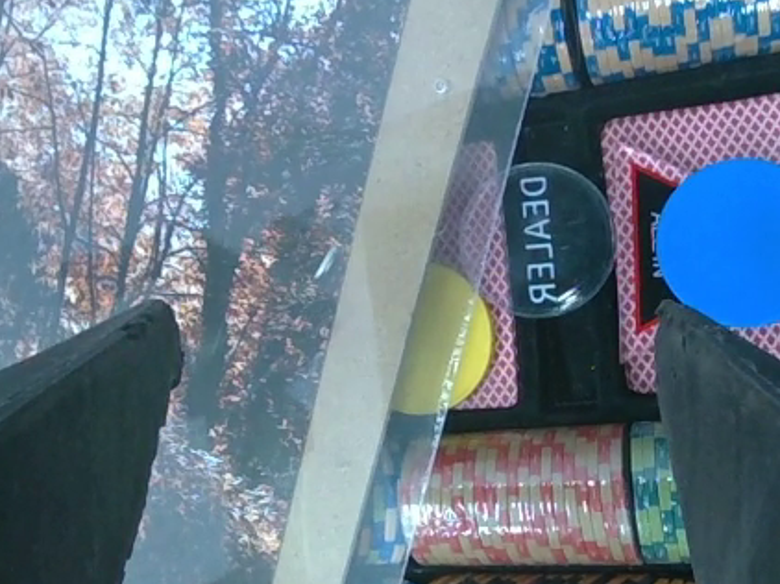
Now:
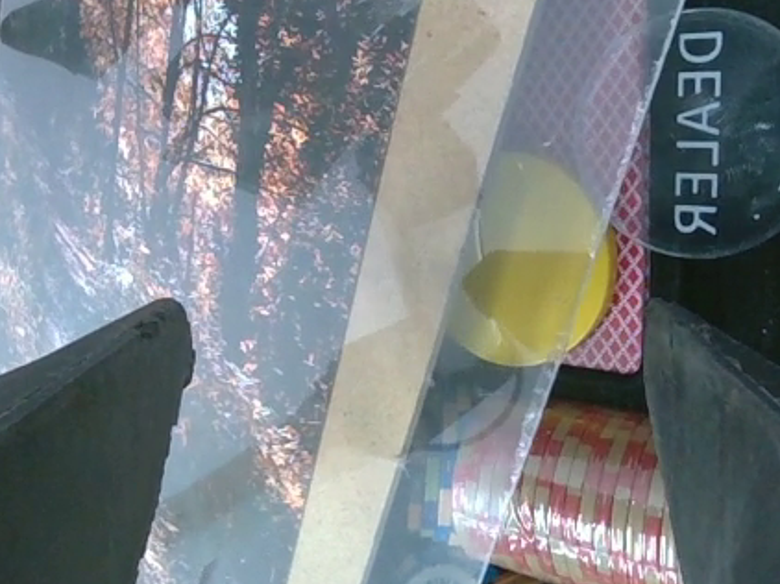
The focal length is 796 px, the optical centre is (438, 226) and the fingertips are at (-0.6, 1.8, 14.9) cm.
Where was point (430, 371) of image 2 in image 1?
[388, 413]
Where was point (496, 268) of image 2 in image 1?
[417, 339]
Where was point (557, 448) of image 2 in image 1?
[473, 454]
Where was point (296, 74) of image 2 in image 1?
[265, 216]
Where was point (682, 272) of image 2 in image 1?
[537, 328]
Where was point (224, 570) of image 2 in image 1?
out of view
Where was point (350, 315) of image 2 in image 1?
[320, 380]
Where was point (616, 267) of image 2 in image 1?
[494, 332]
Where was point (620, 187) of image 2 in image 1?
[492, 278]
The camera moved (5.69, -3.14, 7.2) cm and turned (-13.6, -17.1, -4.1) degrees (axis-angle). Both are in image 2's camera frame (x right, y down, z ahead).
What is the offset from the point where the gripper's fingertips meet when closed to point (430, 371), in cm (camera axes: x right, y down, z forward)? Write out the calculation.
In image 1: (388, 413)
Lens distortion: small
Without the rotation = (388, 413) rotated by (13.6, 17.1, 4.1) degrees = (622, 226)
Shift in x = 622 - 430 = 192 px
Pixels from centre = 622 - 438 = 184 px
Depth = (focal length * move right - pixels from centre * move ahead) / shift = (796 * 5.69 - 184 * 7.2) / 192 = (4529.24 - 1324.8) / 192 = 3204.44 / 192 = 16.7 cm
Right of the camera = (x - centre x) * depth / focal length = (430 - 438) * 16.7 / 796 = -0.2 cm
Down from the camera = (y - centre y) * depth / focal length = (371 - 226) * 16.7 / 796 = 3.0 cm
Offset = (right, down, depth) - fingertips = (-0.2, 3.0, 16.7) - (-0.6, 1.8, 14.9) = (0.4, 1.2, 1.8) cm
If I closed now, would that point be between the fingertips? no
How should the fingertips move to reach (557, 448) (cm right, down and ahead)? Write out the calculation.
In image 1: (473, 454)
Lens distortion: small
Without the rotation = (473, 454) rotated by (13.6, 17.1, 4.1) degrees = (706, 276)
Shift in y = 276 - 448 = -172 px
Pixels from centre = 276 - 226 = 50 px
Depth = (focal length * move down - pixels from centre * move ahead) / shift = (796 * (-3.14) - 50 * 7.2) / (-172) = (-2499.44 - 360) / (-172) = -2859.44 / (-172) = 16.6 cm
Right of the camera = (x - centre x) * depth / focal length = (557 - 438) * 16.6 / 796 = 2.5 cm
Down from the camera = (y - centre y) * depth / focal length = (448 - 226) * 16.6 / 796 = 4.6 cm
Offset = (right, down, depth) - fingertips = (2.5, 4.6, 16.6) - (-0.6, 1.8, 14.9) = (3.1, 2.8, 1.7) cm
If I closed now, would that point be between the fingertips? no
